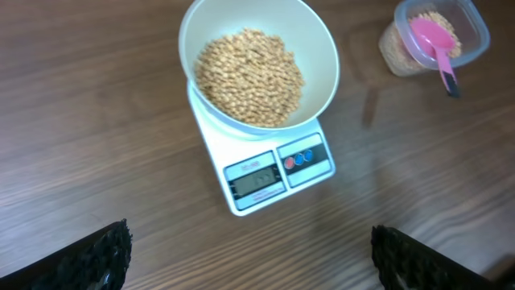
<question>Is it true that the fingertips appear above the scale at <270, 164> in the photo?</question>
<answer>no</answer>
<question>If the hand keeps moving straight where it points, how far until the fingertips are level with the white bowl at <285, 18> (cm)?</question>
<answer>27.7</answer>
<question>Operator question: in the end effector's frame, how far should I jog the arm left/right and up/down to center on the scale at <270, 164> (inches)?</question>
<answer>right by 0.6 and down by 3.7</answer>
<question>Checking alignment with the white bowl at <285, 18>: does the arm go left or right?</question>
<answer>right</answer>
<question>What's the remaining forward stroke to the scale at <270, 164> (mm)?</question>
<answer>213</answer>
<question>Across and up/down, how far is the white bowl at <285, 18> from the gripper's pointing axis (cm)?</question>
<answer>right by 3.2 and up by 7.1</answer>
